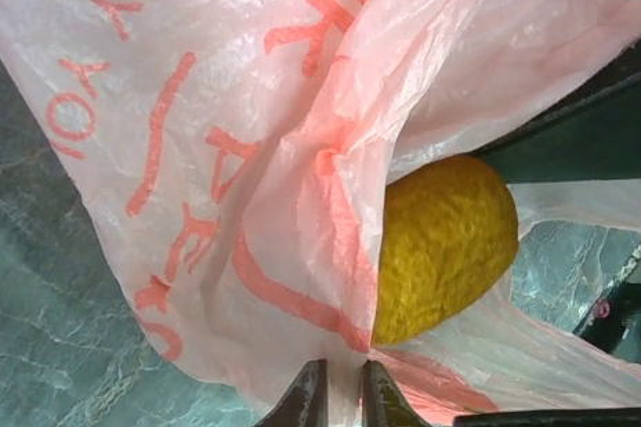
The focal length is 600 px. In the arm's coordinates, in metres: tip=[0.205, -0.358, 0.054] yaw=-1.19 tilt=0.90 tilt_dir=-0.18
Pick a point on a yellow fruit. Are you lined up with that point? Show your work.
Yellow fruit: at (451, 210)
Spot straight below the gripper: (264, 339)
Offset right in the picture ≈ 0.027 m
Offset up in the picture ≈ 0.040 m
Picture right, in the arm's axes = (cos(yaw), sin(yaw)) = (cos(-1.19), sin(-1.19)) = (0.372, -0.928)
Picture up, in the arm's axes = (-sin(yaw), cos(yaw)) = (0.928, 0.372)
Move = offset right × picture right + offset up × picture up = 0.027 × (0.372, -0.928) + 0.040 × (0.928, 0.372) = (0.047, -0.010) m
New position = tip + move = (0.205, -0.358) + (0.047, -0.010) = (0.252, -0.368) m
Distance to move = √(0.047² + (-0.010)²) = 0.048 m
Lined up (within 0.02 m)? 0.048 ≥ 0.02, so no
